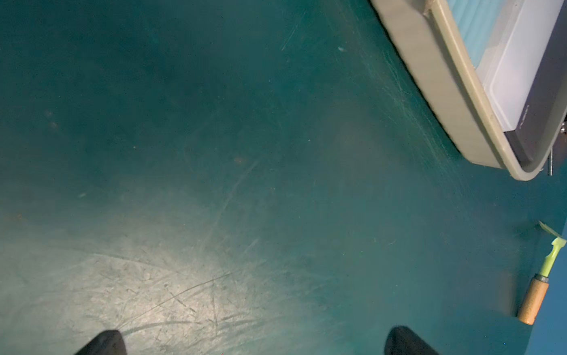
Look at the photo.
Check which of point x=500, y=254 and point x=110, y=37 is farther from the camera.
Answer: Point x=500, y=254, by depth.
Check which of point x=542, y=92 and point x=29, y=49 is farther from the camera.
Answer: Point x=542, y=92, by depth.
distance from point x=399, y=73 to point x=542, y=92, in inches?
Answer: My estimate is 7.2 in.
